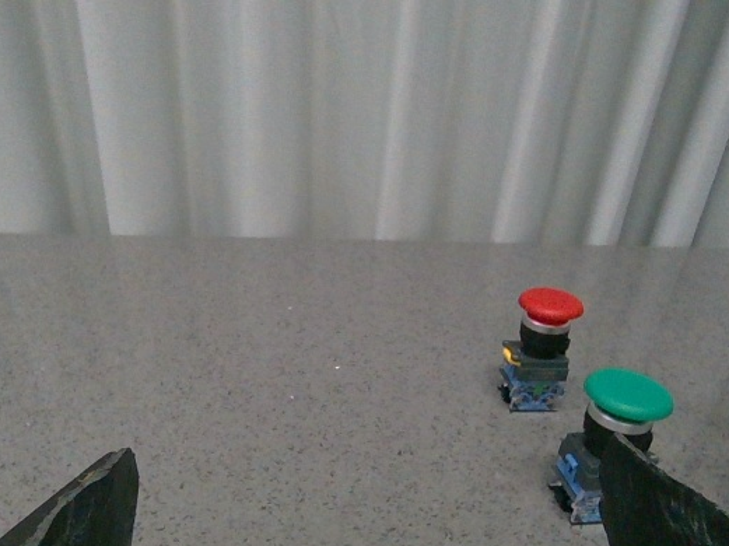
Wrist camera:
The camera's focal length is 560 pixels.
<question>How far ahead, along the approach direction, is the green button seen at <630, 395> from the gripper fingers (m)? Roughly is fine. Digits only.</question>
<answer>0.14</answer>
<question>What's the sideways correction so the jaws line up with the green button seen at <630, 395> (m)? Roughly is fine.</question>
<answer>right: 0.14</answer>
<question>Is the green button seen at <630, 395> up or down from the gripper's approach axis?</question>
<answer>down</answer>
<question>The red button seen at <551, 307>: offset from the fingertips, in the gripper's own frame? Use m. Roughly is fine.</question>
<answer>right: 0.14, down: 0.08 and forward: 0.23</answer>
